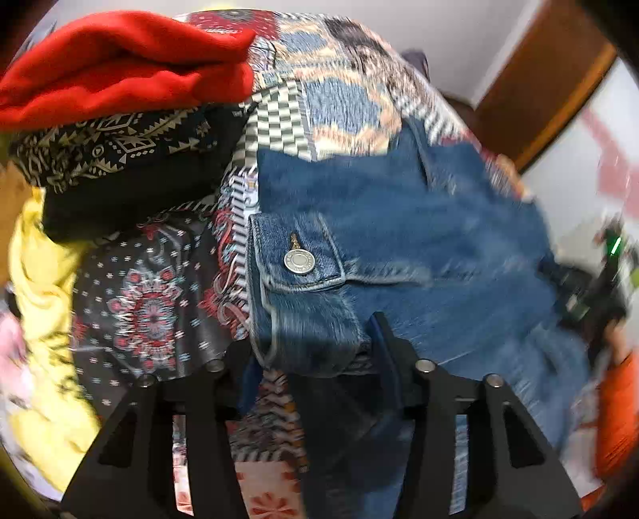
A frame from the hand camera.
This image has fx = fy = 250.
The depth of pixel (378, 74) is 17 inches.
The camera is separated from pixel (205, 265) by 8 inches.
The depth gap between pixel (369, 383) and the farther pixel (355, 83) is 8 inches.
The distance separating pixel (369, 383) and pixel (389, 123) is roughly 13 inches.
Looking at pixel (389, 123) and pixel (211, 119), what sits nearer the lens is pixel (211, 119).
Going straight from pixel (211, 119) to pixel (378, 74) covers 17 inches.
